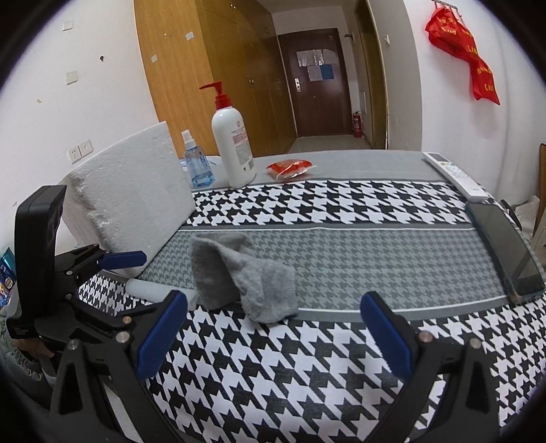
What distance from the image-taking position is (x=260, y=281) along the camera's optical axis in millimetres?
143

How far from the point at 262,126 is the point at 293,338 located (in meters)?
2.16

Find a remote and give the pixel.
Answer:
(456, 176)

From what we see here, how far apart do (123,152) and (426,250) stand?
36.0cm

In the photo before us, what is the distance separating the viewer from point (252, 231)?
0.851ft

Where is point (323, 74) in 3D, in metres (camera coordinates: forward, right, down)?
(2.721, 0.846, -2.656)

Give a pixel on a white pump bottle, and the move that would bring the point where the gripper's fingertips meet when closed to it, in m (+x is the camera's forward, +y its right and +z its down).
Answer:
(234, 147), offset (0.199, -0.067, -0.180)

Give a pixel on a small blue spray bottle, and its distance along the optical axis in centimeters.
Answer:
(196, 164), 39.9 centimeters

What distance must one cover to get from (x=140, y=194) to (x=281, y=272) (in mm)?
206

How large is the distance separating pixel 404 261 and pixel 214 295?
17.6 cm

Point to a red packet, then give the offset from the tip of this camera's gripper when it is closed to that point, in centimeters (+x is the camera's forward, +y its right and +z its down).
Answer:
(290,168), offset (21.3, 2.8, -14.4)

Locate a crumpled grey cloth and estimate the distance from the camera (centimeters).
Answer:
(239,273), 14.1 centimeters

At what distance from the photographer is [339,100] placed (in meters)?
2.96

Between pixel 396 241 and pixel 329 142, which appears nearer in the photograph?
pixel 396 241

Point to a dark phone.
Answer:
(505, 249)

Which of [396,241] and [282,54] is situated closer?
[396,241]

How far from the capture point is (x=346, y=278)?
17.4cm

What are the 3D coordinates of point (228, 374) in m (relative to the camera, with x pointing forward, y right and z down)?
(0.125, -0.033, 0.105)

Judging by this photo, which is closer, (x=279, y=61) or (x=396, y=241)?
(x=396, y=241)

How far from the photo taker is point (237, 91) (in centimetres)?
141.1

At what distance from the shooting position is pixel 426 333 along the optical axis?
2.43 inches

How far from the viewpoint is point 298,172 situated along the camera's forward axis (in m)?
0.34

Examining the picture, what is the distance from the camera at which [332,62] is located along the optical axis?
2526 millimetres
